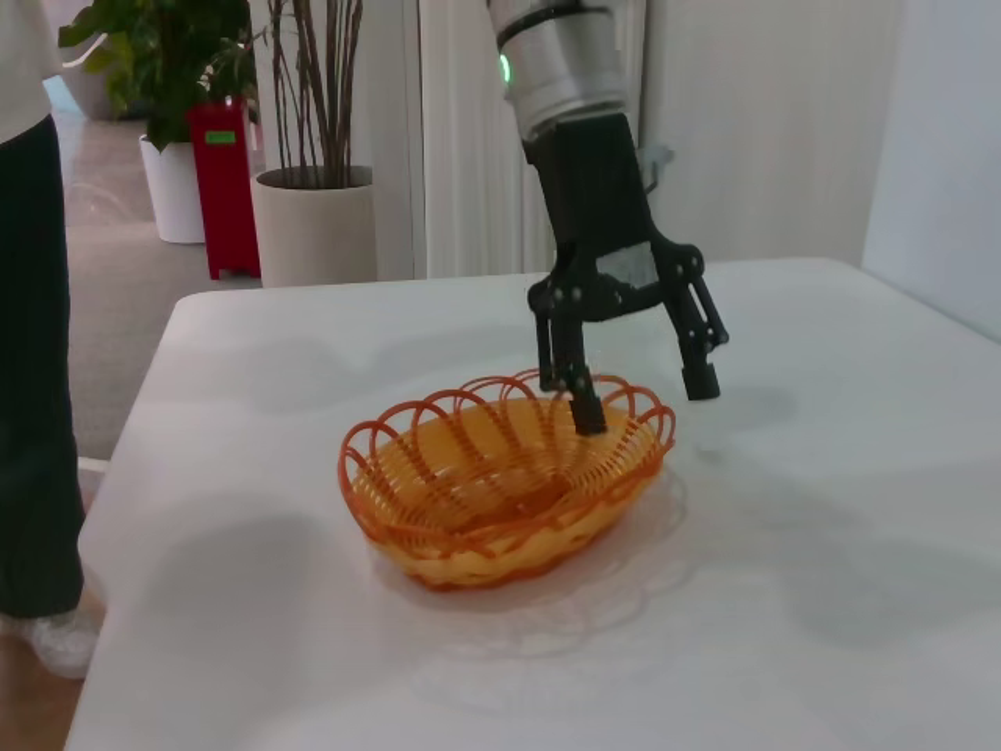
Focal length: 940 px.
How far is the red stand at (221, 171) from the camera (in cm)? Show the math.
Real size ≈ 54.3 cm
Edges: (215, 103), (232, 272)
Size in the image = √((232 − 215)² + (272 − 103)²) = 170 px
Depth = focal length × real size ÷ size in the image = 940 × 54.3 ÷ 170 = 300.2 cm
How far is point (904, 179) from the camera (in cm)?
76.6
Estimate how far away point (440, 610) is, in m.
0.392
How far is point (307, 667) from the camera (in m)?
0.362
